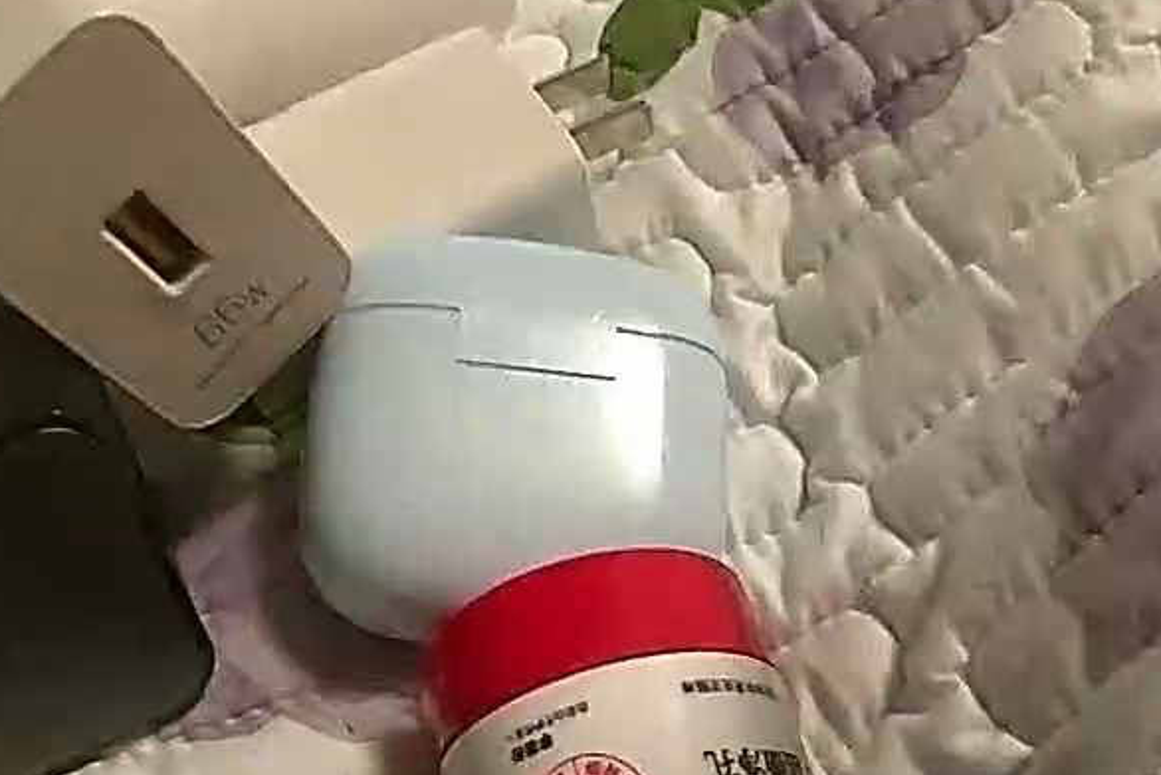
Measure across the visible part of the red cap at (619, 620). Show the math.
Actual size ≈ 3.2 cm
Opposite edges: (425, 672), (741, 588)
Size in pixels = √((741 − 425)² + (672 − 588)²) = 327 px
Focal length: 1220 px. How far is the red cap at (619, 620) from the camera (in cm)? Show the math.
Distance from the camera = focal length × actual size ÷ size in pixels = 1220 × 3.2 ÷ 327 = 11.9 cm
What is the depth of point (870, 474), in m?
0.144
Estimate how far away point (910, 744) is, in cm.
12.8
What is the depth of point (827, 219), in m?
0.158
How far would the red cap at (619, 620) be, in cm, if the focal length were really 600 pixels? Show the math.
Distance from the camera = focal length × actual size ÷ size in pixels = 600 × 3.2 ÷ 327 = 5.9 cm
